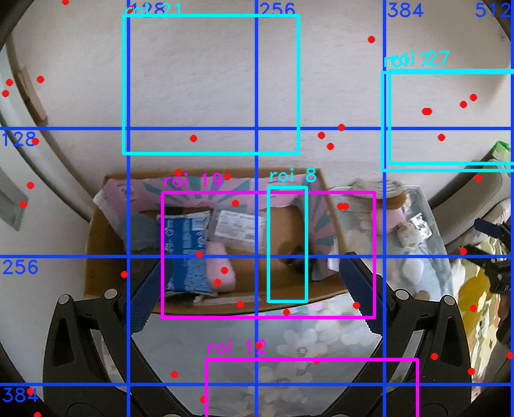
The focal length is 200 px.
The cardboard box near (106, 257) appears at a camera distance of 21.9 centimetres.
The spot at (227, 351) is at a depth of 25.4 centimetres.
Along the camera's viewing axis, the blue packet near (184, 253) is 26.0 centimetres out.
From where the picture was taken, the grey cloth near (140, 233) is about 25.1 centimetres away.
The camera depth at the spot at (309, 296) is 23.0 centimetres.
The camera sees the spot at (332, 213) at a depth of 26.6 centimetres.
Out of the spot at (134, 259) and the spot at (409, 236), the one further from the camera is the spot at (409, 236).
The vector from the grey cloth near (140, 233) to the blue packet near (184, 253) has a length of 7.5 centimetres.
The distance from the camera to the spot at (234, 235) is 30.5 centimetres.
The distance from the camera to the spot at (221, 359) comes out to 24.6 centimetres.
